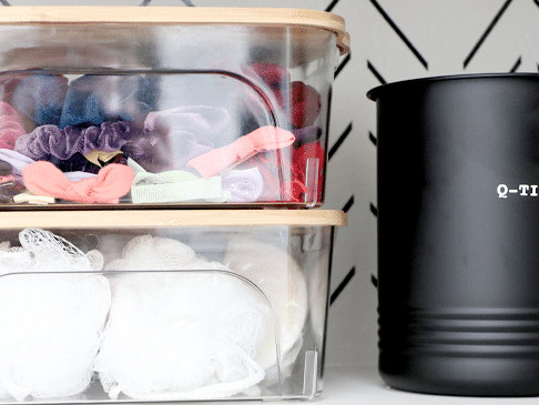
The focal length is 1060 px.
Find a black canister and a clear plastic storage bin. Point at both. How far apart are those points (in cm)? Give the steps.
Black canister: at (496, 233), depth ≈ 57.2 cm
Clear plastic storage bin: at (110, 107), depth ≈ 58.2 cm
Difference across the image ≈ 22.1 cm
Depth difference = 58.2 - 57.2 = 1.0 cm
Total distance = sqrt(difference across the image^2 + depth difference^2) = sqrt(22.1^2 + 1.0^2) = 22.1 cm
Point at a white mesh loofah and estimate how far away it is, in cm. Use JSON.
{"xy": [22, 320], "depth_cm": 57.0}
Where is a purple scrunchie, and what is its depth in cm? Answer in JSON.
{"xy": [74, 140], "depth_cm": 57.4}
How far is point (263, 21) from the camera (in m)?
0.580
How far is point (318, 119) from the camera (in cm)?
60.1
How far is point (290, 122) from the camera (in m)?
0.590
